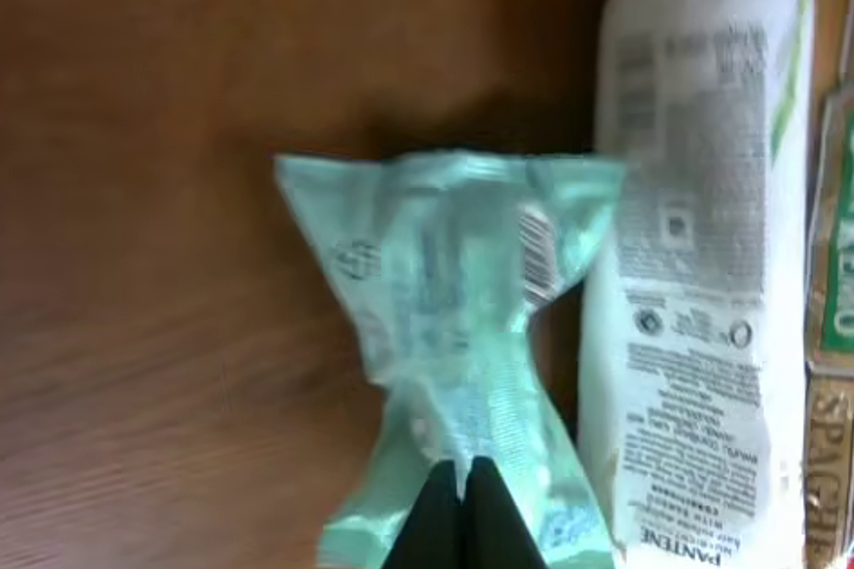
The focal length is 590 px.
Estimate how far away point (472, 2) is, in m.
0.17
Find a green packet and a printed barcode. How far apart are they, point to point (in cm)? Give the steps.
Green packet: pixel (454, 235), depth ≈ 13.4 cm
Printed barcode: pixel (537, 235), depth ≈ 13.8 cm
Offset across the image ≈ 1.9 cm
Depth offset = 13.8 - 13.4 = 0.4 cm
Total distance = sqrt(offset across the image^2 + depth offset^2) = sqrt(1.9^2 + 0.4^2) = 1.9 cm
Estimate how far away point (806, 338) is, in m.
0.17
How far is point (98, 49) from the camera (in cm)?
15.7
